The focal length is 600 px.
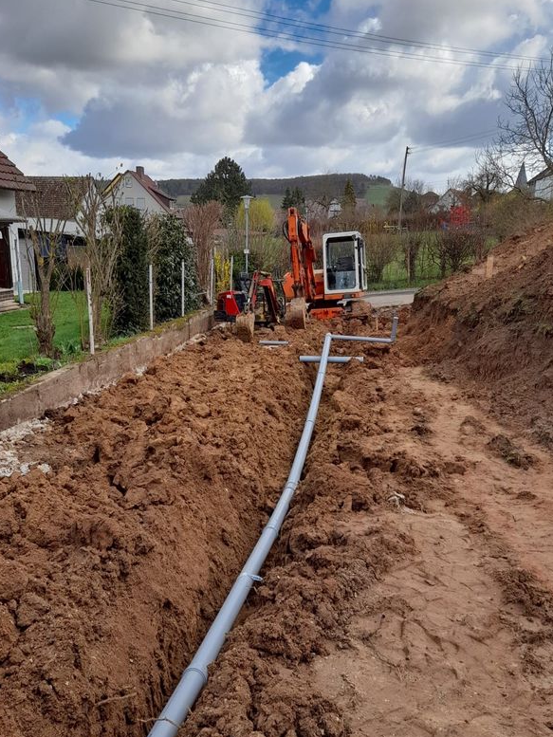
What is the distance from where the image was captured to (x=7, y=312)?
45.9 ft

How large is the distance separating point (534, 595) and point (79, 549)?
10.5ft

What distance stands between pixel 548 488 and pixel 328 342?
19.8 ft

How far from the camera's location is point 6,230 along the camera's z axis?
1528 cm

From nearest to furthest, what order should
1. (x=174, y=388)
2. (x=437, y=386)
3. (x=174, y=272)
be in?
(x=174, y=388)
(x=437, y=386)
(x=174, y=272)

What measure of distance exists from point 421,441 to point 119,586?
169 inches

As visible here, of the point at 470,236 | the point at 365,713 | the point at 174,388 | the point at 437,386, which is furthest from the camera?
the point at 470,236

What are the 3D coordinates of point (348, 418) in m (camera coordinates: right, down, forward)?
(0.94, 0.66, 7.84)

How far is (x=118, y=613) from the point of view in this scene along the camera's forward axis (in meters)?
3.95

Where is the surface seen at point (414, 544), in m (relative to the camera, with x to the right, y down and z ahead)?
(1.10, 1.41, 4.77)

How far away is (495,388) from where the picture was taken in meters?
9.74

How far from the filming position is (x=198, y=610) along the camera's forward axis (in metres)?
4.51

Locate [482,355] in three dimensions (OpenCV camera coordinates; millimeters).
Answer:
(3724, -235, 10954)

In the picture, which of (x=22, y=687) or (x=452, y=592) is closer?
(x=22, y=687)

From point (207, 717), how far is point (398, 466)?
3.80 metres

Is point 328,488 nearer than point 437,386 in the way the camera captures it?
Yes

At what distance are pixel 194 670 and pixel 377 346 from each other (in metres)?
10.4

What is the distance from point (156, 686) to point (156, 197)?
169ft

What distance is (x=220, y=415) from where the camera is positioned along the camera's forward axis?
743cm

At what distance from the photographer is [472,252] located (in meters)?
29.6

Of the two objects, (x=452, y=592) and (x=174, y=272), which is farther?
(x=174, y=272)

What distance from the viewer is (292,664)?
341 cm

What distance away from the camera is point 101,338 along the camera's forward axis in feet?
32.6
